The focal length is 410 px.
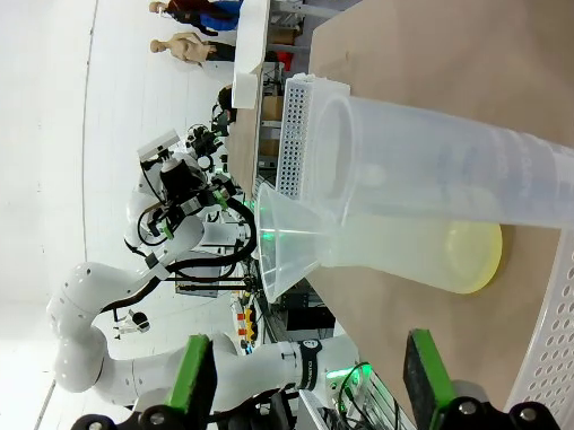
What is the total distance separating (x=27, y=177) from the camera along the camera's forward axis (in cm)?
405.3

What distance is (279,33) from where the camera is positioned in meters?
4.205

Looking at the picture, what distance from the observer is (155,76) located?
13.818 feet

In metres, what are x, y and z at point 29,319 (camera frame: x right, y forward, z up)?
(-3.013, 4.007, -1.177)

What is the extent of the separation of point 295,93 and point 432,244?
0.630 metres

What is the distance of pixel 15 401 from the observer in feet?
9.248

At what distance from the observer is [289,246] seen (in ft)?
1.077

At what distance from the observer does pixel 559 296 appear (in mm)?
213

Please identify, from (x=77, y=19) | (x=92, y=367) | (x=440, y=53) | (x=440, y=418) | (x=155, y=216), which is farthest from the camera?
(x=77, y=19)

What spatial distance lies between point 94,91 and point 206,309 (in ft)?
8.805

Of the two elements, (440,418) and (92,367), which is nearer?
(440,418)

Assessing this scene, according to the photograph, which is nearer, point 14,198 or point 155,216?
point 155,216

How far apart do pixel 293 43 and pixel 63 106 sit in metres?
2.638

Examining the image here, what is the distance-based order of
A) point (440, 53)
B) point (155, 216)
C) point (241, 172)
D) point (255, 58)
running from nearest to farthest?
point (440, 53)
point (155, 216)
point (255, 58)
point (241, 172)

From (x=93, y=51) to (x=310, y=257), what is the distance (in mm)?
4613

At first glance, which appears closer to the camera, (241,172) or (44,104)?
(241,172)

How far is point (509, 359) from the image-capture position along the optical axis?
328mm

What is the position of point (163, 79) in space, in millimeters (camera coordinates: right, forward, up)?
(-1369, 4243, 1516)

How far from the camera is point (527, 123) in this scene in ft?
1.058

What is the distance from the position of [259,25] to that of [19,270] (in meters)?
4.297

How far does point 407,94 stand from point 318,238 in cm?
30.6

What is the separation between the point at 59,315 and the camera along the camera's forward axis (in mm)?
714

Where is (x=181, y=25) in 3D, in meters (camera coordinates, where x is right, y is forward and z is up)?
(-1.173, 4.129, 2.125)
